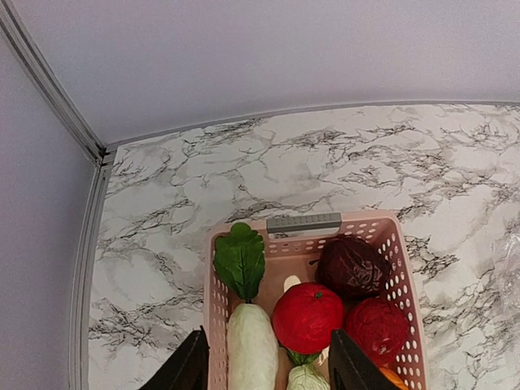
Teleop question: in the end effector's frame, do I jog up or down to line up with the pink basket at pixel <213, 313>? You'd move down.
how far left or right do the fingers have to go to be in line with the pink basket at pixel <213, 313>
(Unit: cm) 5.3 cm left or so.
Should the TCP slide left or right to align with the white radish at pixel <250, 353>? It's left for the white radish at pixel <250, 353>.
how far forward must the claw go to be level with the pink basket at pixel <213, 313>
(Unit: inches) Roughly 4.9 in.
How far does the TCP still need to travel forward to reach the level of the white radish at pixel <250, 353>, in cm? Something like 9.9 cm.
